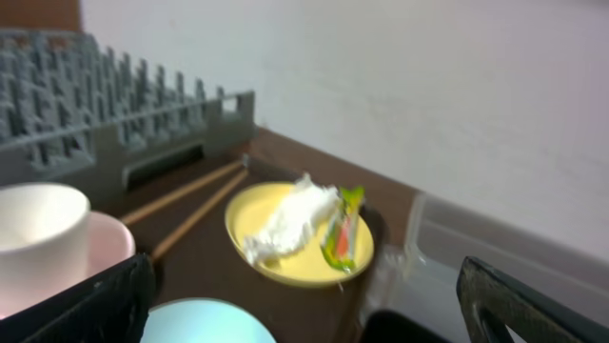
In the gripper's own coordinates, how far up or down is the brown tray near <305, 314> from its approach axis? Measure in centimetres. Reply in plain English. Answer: The up/down move of the end effector in its own frame that lines it up with the brown tray near <305, 314> is 17.8 centimetres down.
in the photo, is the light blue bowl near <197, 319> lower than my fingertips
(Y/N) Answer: Y.
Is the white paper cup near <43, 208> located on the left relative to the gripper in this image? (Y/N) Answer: Y
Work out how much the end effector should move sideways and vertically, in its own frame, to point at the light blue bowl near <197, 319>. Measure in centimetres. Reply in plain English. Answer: The sideways and vertical offset from the gripper's axis to the light blue bowl near <197, 319> is 7.9 centimetres left and 12.6 centimetres down.
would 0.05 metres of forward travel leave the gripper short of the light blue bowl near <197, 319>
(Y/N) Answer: Y
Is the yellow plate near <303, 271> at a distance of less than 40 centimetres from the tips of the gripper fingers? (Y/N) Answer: Y
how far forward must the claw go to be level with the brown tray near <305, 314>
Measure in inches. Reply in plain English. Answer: To be level with the brown tray near <305, 314>, the gripper must still advance 5.5 inches.
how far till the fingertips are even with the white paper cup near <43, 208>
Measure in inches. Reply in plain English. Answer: The approach depth from the fingertips to the white paper cup near <43, 208> is about 5.3 inches.
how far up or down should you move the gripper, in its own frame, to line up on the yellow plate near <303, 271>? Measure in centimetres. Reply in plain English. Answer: In gripper coordinates, the vertical correction needed to align with the yellow plate near <303, 271> is 17.2 centimetres down.
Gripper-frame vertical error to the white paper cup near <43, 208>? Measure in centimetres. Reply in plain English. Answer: The up/down move of the end effector in its own frame that lines it up with the white paper cup near <43, 208> is 5.8 centimetres down.
